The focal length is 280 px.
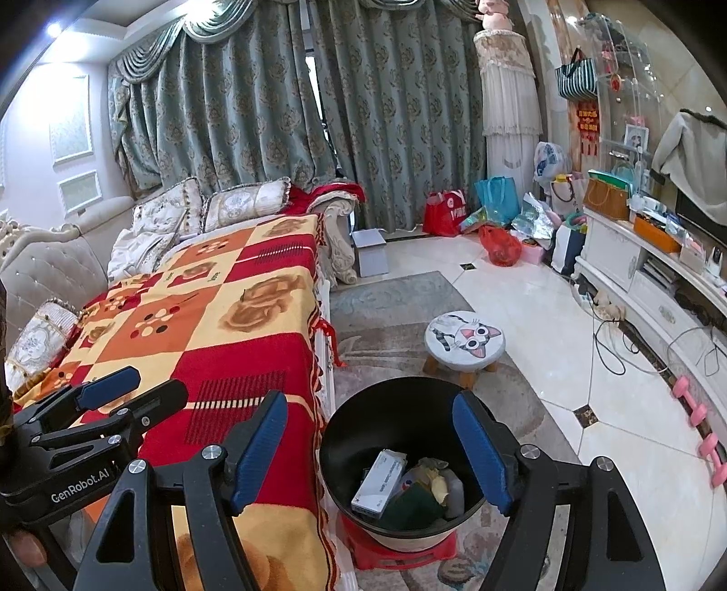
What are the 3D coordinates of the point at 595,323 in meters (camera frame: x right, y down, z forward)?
(1.137, 0.000, 1.041)

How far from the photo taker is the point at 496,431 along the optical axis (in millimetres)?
85

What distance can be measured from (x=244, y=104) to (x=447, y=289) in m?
1.873

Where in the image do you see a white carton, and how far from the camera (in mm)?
(379, 480), 360 mm

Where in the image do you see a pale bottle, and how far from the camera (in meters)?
[455,491], 0.336 meters

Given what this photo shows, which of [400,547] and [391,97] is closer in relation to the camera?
[400,547]

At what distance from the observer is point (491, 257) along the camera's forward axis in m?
1.619

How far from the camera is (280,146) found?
1.604 meters

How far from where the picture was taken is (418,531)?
20.5cm

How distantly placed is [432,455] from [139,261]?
6.113ft

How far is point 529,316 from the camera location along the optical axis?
1.163m

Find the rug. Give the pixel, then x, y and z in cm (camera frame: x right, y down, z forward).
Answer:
[391,296], at (13.3, -13.7, 140.9)

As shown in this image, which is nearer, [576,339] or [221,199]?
[576,339]

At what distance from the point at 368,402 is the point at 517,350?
88.7 cm

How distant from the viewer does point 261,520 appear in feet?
0.673

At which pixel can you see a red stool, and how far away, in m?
(369, 554), 0.395 m

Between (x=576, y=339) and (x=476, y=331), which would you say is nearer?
(x=476, y=331)

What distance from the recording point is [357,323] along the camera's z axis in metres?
1.255

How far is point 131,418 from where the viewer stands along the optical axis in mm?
95

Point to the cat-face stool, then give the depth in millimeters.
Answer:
[463, 342], 840 millimeters

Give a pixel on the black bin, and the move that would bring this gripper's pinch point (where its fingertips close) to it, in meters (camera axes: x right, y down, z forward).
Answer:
[400,459], offset (0.053, 0.178, 0.274)

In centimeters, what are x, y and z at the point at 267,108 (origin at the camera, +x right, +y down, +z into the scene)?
(-67.6, -148.8, 143.3)

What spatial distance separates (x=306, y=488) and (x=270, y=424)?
0.655ft
